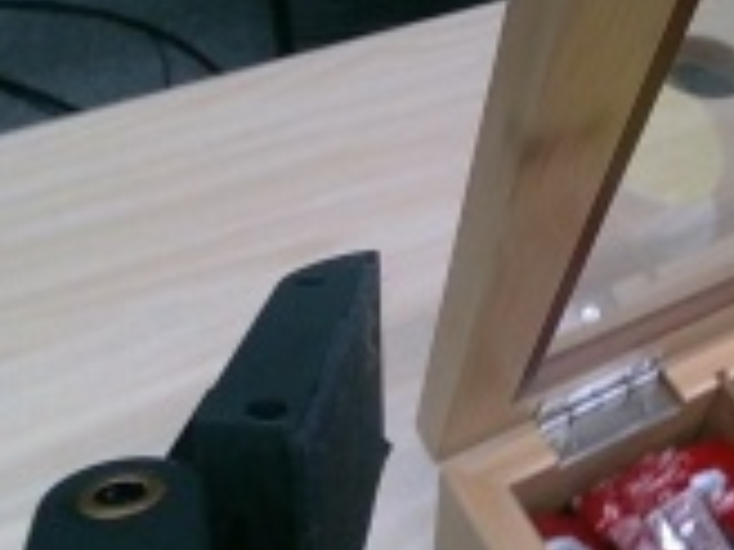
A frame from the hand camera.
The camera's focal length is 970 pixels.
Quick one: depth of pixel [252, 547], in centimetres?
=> About 7.6cm
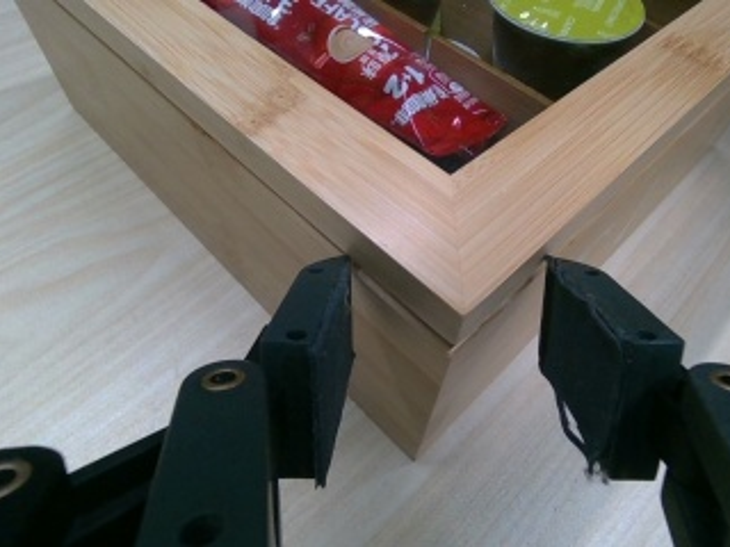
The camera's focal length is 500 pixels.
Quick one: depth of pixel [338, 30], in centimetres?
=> About 14.7cm
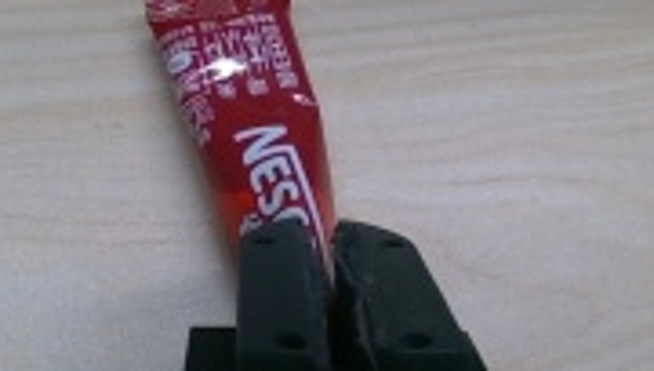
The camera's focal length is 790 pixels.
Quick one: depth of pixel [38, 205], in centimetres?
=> About 12.7cm
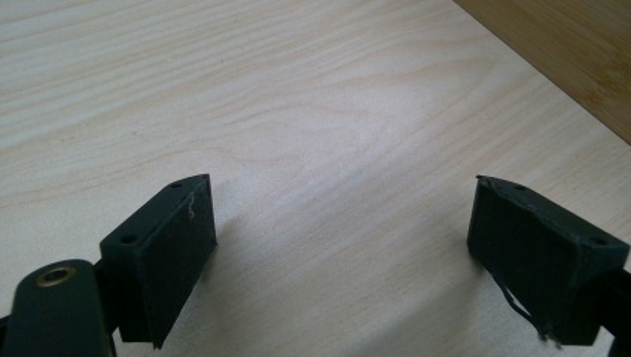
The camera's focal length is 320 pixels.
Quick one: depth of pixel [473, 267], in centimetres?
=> About 9.7cm
